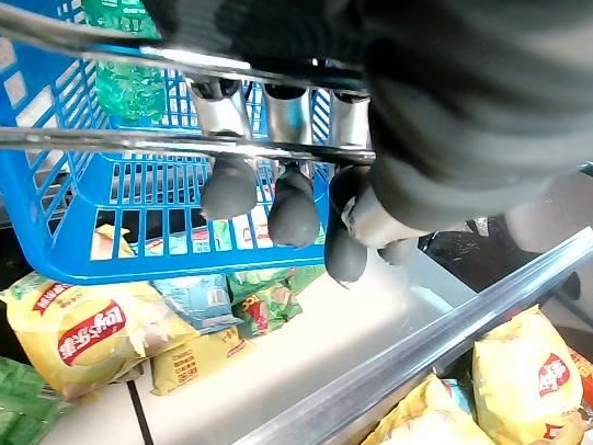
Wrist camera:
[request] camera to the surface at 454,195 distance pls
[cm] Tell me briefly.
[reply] Approximately 7.2 cm.
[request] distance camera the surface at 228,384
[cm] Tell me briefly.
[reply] Roughly 62.4 cm.
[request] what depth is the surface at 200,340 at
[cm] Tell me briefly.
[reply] Roughly 59.8 cm from the viewpoint.
